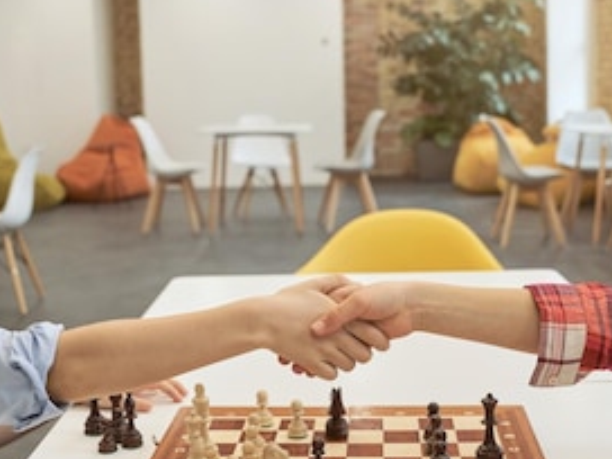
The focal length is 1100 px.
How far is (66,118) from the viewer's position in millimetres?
12655

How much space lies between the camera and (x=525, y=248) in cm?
779

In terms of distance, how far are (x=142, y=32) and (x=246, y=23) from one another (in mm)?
1170

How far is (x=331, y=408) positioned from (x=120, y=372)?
393 mm

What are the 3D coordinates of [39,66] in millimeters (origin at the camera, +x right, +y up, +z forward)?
(-3014, 1855, 12629)

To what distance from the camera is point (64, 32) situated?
12.5m

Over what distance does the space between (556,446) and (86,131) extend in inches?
452

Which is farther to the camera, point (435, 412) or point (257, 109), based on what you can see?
point (257, 109)

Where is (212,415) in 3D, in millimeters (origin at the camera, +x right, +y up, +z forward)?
(-141, -281, 1695)

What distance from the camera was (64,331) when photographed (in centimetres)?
137

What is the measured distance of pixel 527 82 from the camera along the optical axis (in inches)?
513

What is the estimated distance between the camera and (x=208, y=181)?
12832mm

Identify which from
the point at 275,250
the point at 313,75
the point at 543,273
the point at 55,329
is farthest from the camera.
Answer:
the point at 313,75

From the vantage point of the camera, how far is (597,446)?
5.14ft

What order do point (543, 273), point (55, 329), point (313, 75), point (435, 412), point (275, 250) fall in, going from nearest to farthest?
1. point (55, 329)
2. point (435, 412)
3. point (543, 273)
4. point (275, 250)
5. point (313, 75)

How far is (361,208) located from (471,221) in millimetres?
1430

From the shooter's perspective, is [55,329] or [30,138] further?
[30,138]

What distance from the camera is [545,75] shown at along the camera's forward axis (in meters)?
12.8

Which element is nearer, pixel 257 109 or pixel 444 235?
pixel 444 235

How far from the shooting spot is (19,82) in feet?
41.8

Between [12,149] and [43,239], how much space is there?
13.8 feet

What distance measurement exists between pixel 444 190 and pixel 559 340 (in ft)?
33.3

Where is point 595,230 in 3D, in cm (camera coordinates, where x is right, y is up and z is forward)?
(214, -1, 802)
